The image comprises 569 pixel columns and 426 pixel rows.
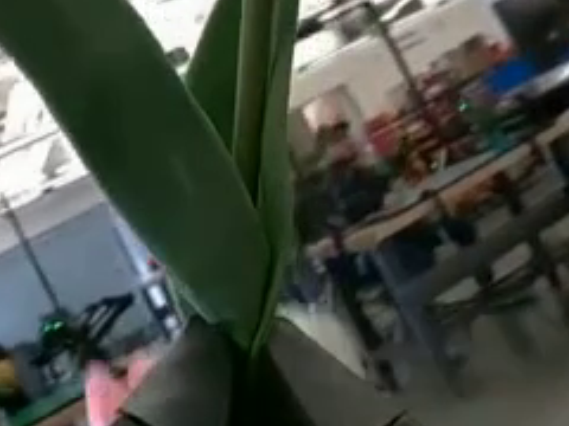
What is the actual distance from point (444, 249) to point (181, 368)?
420.7 centimetres

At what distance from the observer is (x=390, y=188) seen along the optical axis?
452.6 cm

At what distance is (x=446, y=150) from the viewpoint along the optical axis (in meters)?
4.619

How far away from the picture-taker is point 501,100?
4718mm

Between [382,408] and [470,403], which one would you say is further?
[470,403]

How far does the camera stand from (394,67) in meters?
4.744

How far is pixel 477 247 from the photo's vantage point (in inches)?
166.73

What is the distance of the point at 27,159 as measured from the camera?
14.767 ft

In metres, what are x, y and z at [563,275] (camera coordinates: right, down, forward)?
(1.536, 0.356, 4.571)

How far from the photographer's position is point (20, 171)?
14.670 feet

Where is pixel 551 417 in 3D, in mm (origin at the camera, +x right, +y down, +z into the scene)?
(1078, 846, 3328)

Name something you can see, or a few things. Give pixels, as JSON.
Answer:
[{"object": "long leaf", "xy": [48, 5]}]

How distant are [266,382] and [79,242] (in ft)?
14.937

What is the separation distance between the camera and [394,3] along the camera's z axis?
485.4 centimetres

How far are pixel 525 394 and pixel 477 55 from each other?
2088mm

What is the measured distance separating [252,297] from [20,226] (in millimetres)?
4566
